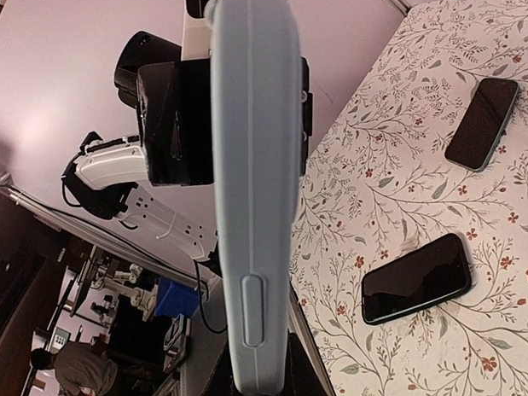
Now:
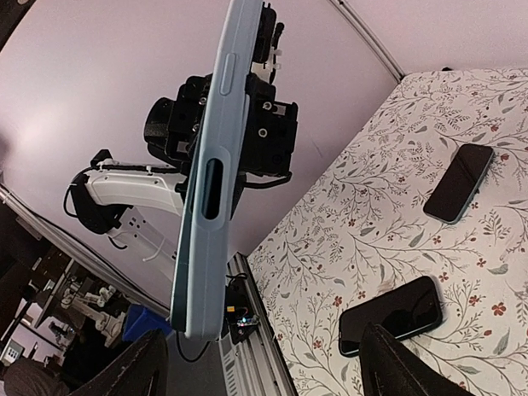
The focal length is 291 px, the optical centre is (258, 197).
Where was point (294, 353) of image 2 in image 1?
[318, 320]
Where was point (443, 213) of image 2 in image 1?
[468, 159]
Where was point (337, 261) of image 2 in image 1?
[356, 217]
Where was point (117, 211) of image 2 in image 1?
[121, 193]
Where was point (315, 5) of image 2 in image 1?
out of view
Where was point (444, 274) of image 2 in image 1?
[472, 230]
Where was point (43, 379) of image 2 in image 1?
[91, 360]
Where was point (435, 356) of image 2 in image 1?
[464, 326]
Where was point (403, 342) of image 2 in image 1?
[429, 309]
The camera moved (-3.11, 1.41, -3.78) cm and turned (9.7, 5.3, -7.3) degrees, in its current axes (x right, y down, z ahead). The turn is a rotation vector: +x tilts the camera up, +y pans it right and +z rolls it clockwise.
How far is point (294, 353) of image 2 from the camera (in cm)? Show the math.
In image 1: (318, 320)
Lens distortion: too large to triangulate
Estimated depth ≈ 42.6 cm
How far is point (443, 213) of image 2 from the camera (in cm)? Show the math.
In image 1: (468, 159)
Lens distortion: too large to triangulate
Estimated depth ≈ 36.6 cm
